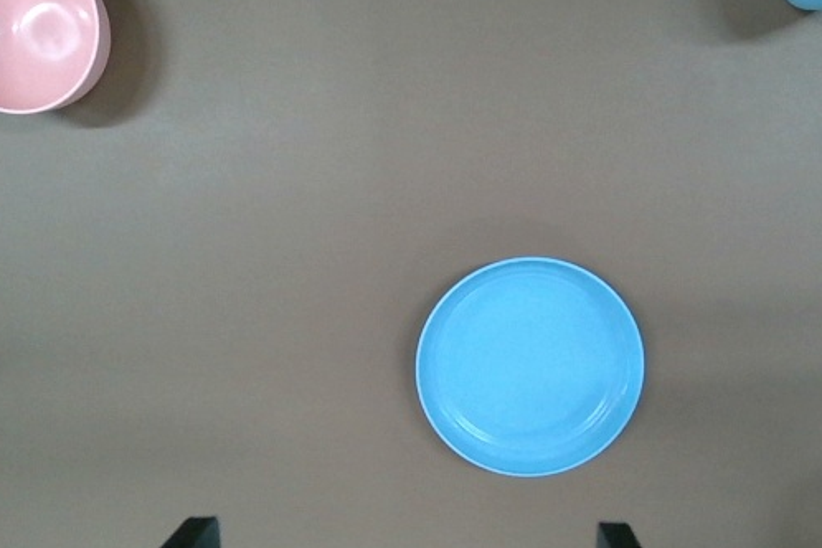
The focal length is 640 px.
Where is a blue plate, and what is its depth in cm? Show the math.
Pixel: (530, 347)
Endpoints: (416, 367), (642, 367)
Size in the image = 642 − 416 = 226 px
Actual size ≈ 19.8 cm
Depth = focal length × actual size / size in the image = 640 × 19.8 / 226 = 56.1 cm
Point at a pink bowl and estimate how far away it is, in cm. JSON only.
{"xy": [17, 30], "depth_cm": 51.3}
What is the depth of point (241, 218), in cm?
55.3
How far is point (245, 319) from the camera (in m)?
0.57
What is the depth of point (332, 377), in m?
0.58
